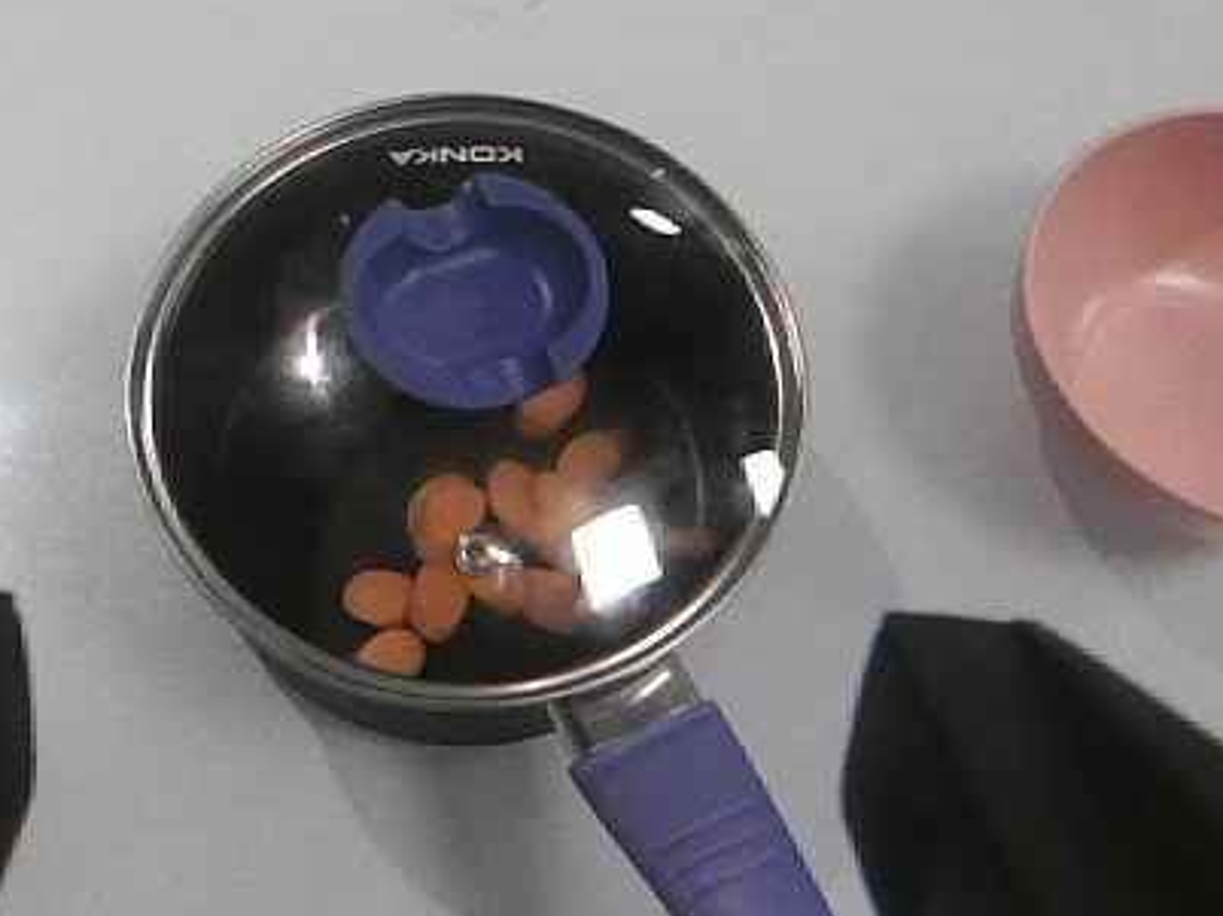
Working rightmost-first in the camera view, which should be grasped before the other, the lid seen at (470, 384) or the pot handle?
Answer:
The pot handle
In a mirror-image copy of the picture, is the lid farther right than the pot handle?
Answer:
Yes
